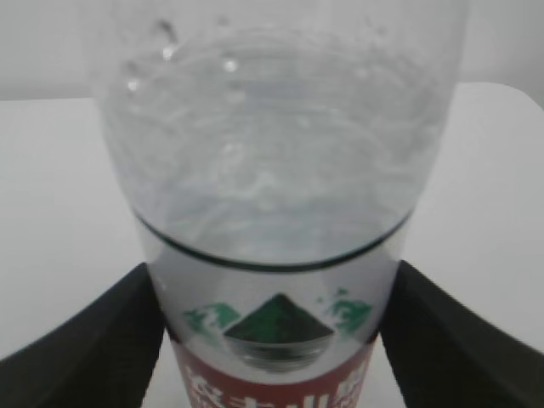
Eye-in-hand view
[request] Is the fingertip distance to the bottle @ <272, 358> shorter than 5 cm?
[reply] yes
